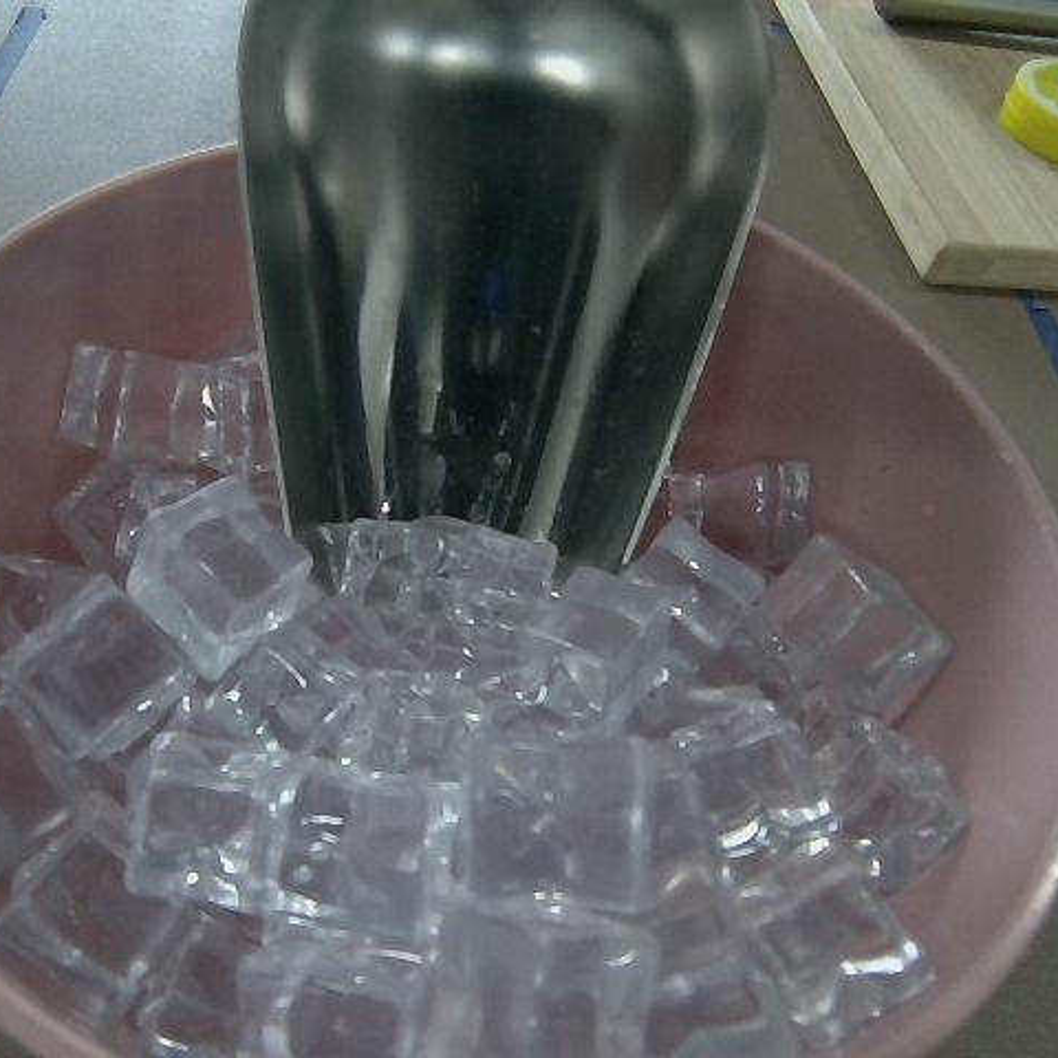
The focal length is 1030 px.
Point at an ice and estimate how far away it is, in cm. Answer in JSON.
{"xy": [252, 578], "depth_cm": 17.4}
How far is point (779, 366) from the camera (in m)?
0.223
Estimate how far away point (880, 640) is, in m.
0.193
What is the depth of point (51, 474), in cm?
20.9
